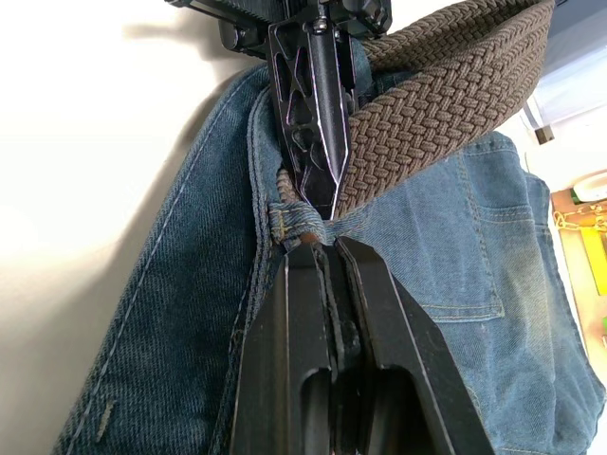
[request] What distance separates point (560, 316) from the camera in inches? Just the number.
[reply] 15.6
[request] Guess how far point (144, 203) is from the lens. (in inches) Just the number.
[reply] 4.9
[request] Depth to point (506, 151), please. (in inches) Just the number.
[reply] 13.8
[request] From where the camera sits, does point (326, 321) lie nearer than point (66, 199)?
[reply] Yep.
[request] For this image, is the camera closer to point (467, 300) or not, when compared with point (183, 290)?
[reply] Nope.
